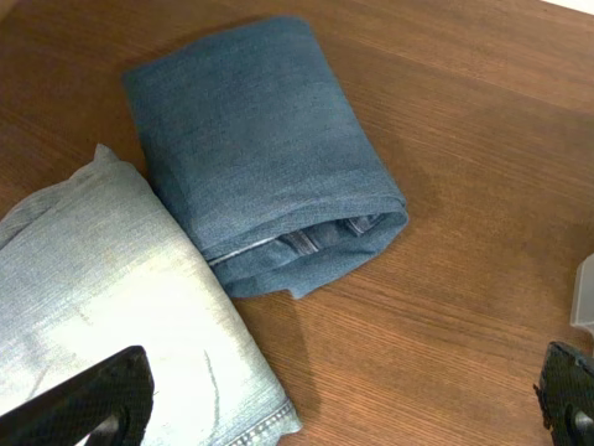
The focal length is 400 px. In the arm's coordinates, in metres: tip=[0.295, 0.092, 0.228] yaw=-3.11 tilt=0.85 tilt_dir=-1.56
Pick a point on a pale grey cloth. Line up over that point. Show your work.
Pale grey cloth: pixel (94, 284)
Going straight down, the gripper lands at: (339, 382)
Gap right in the image ~ -0.178 m
Gap up in the image ~ 0.063 m
Image right, in the arm's axes = (cos(yaw), sin(yaw)) = (cos(-3.11), sin(-3.11)) = (-1.000, -0.032)
Image up, in the arm's axes = (-sin(yaw), cos(yaw)) = (0.032, -1.000)
Move = gap right * image right + gap up * image up = -0.178 * (-1.000, -0.032) + 0.063 * (0.032, -1.000) = (0.180, -0.057) m
Goal = tip + move = (0.295, 0.092) + (0.180, -0.057) = (0.475, 0.035) m
Distance to move = sqrt(0.180**2 + (-0.057)**2) = 0.189 m
Lined up to begin with (within 0.02 m)? 0.189 >= 0.02, so no
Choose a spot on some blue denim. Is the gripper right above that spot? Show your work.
Blue denim: pixel (279, 192)
Going straight down, the gripper lands at: (339, 382)
Gap right in the image ~ -0.050 m
Gap up in the image ~ 0.136 m
Image right, in the arm's axes = (cos(yaw), sin(yaw)) = (cos(-3.11), sin(-3.11)) = (-1.000, -0.032)
Image up, in the arm's axes = (-sin(yaw), cos(yaw)) = (0.032, -1.000)
Move = gap right * image right + gap up * image up = -0.050 * (-1.000, -0.032) + 0.136 * (0.032, -1.000) = (0.054, -0.134) m
Goal = tip + move = (0.295, 0.092) + (0.054, -0.134) = (0.349, -0.042) m
Distance to move = sqrt(0.054**2 + (-0.134)**2) = 0.144 m
Lined up (within 0.02 m)? 0.144 >= 0.02, so no
